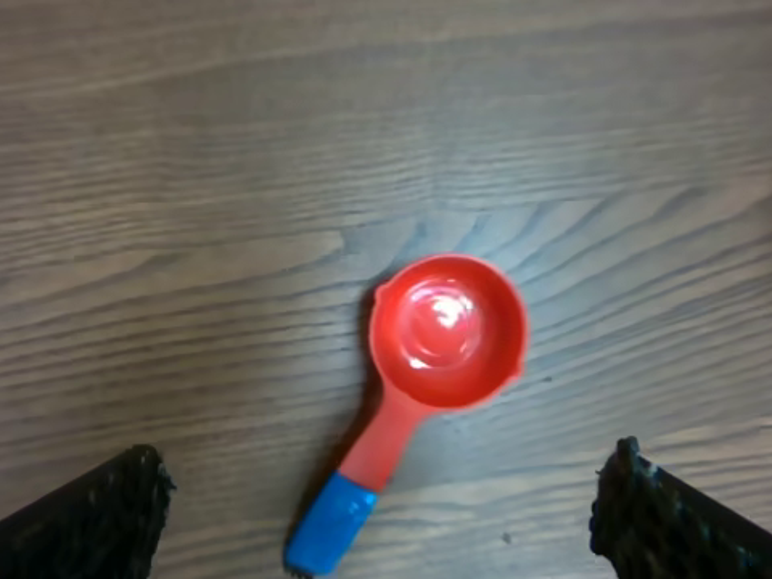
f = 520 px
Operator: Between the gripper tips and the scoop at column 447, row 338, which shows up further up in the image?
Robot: The scoop at column 447, row 338 is further up in the image.
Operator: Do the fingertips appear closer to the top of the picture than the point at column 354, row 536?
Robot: Yes.
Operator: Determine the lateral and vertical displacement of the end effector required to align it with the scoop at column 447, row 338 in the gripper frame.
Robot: You'd move 1.0 inches to the right and 1.8 inches down.
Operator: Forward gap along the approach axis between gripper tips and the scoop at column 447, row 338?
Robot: About 4.8 inches, forward only.
